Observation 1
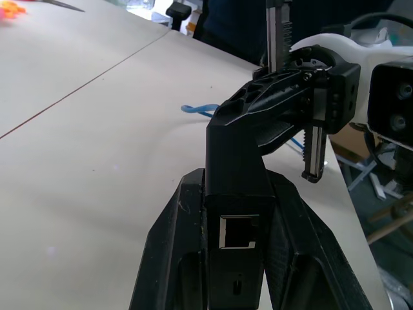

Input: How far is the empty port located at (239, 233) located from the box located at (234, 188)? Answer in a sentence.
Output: The empty port located at (239, 233) and the box located at (234, 188) sit about 1.3 centimeters from each other.
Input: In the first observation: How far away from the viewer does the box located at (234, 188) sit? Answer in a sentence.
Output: The camera sees the box located at (234, 188) at a depth of 7.0 centimeters.
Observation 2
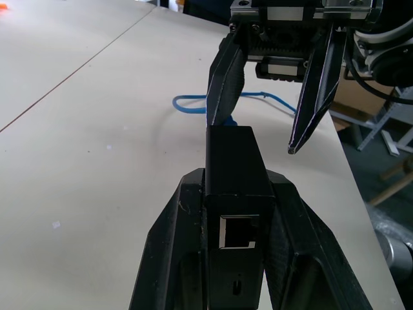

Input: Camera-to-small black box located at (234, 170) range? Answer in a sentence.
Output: The small black box located at (234, 170) has a depth from the camera of 7.7 centimeters.
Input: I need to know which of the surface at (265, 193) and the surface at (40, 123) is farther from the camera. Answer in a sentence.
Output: Between the surface at (265, 193) and the surface at (40, 123), the object deeper in the scene is the surface at (40, 123).
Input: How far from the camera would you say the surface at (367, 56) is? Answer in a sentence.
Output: The scene depth at the surface at (367, 56) is 25.5 centimeters.
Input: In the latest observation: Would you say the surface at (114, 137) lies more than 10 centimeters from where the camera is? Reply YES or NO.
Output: YES
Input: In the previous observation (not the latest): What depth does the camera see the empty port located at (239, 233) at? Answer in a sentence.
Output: The range from the camera to the empty port located at (239, 233) is 7.2 centimeters.
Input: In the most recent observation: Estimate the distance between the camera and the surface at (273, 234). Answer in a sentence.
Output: The surface at (273, 234) sits 6.8 centimeters from the camera.
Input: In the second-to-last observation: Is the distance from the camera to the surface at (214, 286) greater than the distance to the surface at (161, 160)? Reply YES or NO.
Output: NO
